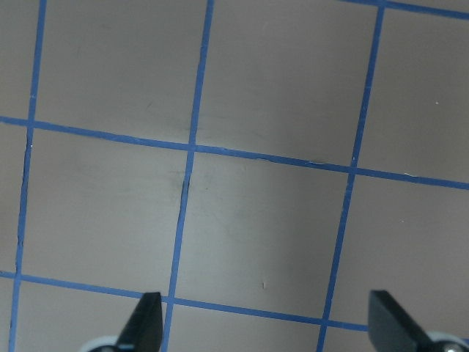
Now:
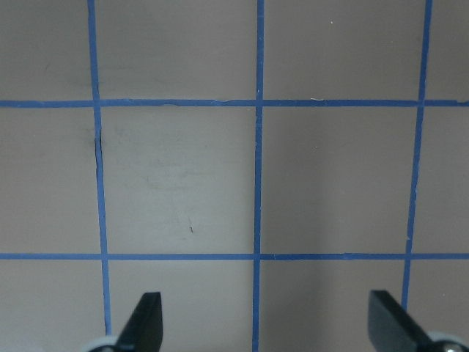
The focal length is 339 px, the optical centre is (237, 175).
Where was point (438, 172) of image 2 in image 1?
out of view
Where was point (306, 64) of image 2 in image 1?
[405, 139]
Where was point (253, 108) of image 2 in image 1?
[346, 174]
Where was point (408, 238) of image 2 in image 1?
out of view
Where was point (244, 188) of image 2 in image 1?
[323, 252]
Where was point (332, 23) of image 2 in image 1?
[437, 103]
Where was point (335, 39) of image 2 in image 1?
[438, 120]
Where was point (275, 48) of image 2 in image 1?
[376, 120]
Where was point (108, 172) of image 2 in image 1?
[190, 216]
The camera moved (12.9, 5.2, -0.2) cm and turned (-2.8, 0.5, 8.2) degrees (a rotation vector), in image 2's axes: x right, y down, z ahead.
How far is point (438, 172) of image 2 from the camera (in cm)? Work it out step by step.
Same point in image 1: out of view, so can't triangulate
Estimated depth ~ 51.8 cm
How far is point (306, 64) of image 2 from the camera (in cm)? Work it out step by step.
Same point in image 1: (405, 139)
Lens distortion: small
With the camera's turn undone = (405, 139) rotated by (2.8, -0.5, -8.2) degrees = (395, 99)
Parallax in x = 395 - 306 = 89 px
Pixels from centre = 395 - 237 = 158 px
Depth = (focal length * move right - pixels from centre * move ahead) / parallax = (339 * 12.9 - 158 * (-0.2)) / 89 = (4373.1 - (-31.6)) / 89 = 4404.7 / 89 = 49.5 cm
